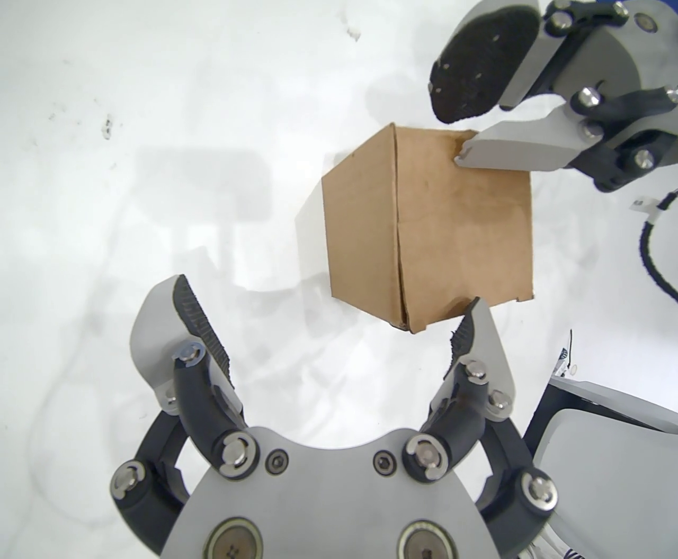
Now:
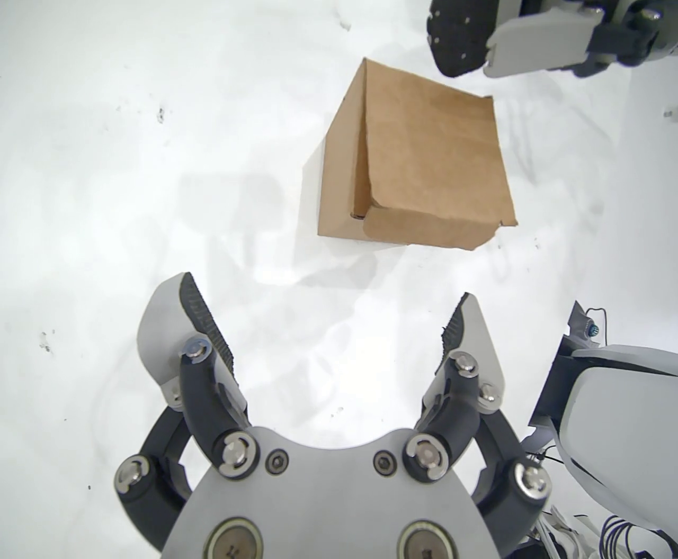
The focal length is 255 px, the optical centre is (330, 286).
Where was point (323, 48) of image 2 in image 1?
[325, 60]
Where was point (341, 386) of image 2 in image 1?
hidden
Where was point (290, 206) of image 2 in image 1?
[271, 252]
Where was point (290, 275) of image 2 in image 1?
[267, 333]
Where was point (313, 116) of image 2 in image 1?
[307, 143]
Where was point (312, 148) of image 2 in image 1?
[302, 182]
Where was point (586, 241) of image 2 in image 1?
[578, 291]
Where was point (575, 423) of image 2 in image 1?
[547, 464]
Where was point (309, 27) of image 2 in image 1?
[310, 31]
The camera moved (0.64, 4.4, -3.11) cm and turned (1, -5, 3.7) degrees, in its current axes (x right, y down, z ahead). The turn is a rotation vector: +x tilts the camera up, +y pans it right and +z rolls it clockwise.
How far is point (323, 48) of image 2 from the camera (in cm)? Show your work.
Same point in image 1: (325, 60)
Lens distortion: too large to triangulate
Depth by eye ≈ 18.9 cm
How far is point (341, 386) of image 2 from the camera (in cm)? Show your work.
Same point in image 1: hidden, so can't triangulate
Depth by eye ≈ 21.6 cm
